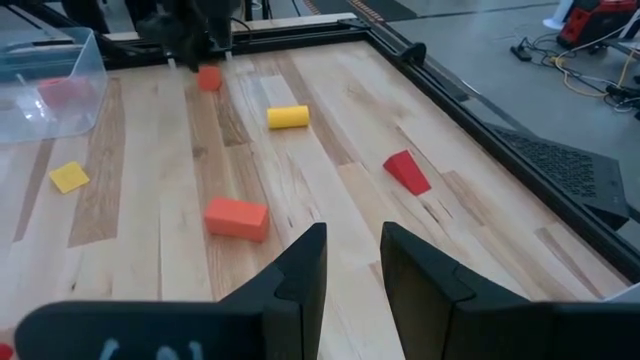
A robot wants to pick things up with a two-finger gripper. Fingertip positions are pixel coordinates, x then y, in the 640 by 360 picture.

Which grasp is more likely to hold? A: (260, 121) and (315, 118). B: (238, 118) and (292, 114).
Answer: A

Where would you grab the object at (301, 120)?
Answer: [[260, 124], [316, 121]]

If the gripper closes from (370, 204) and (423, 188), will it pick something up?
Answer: No

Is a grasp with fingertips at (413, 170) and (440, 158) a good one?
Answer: No

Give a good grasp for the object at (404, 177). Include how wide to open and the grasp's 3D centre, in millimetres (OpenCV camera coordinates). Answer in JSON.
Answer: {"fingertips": [[378, 178], [427, 164]], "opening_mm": 75, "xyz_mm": [105, -15, 427]}

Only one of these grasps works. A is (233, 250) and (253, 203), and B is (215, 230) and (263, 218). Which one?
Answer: A

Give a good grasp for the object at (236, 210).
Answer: [[201, 229], [274, 214]]

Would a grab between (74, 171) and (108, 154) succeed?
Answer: No

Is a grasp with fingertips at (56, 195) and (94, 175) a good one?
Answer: No

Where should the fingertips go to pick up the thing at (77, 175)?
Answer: [[36, 188], [101, 168]]

